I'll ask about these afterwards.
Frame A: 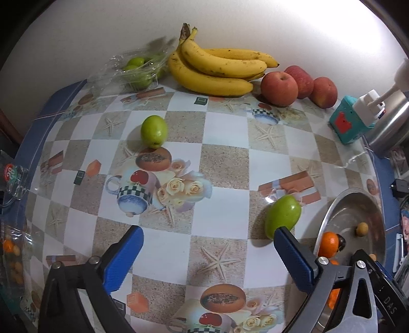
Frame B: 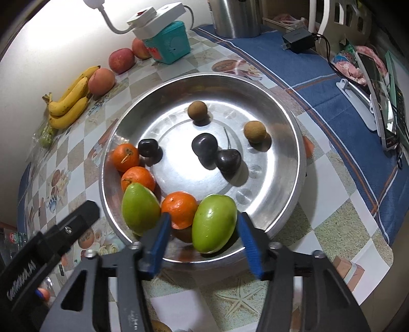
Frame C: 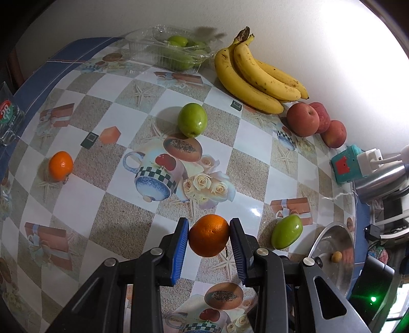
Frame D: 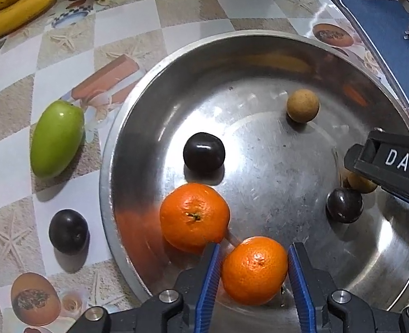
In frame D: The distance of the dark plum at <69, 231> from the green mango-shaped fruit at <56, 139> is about 0.059 meters.
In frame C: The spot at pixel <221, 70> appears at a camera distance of 0.237 meters.
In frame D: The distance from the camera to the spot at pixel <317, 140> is 0.184 meters.
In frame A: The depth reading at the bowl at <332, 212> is 0.160 meters.
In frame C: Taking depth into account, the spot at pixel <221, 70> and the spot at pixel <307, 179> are 0.262 meters apart.
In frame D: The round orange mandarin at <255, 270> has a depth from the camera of 0.105 meters.
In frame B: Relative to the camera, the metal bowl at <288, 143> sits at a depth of 0.140 meters.
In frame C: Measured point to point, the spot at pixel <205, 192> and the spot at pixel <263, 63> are 0.280 meters apart.
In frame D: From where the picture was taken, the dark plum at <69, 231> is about 0.138 meters away.
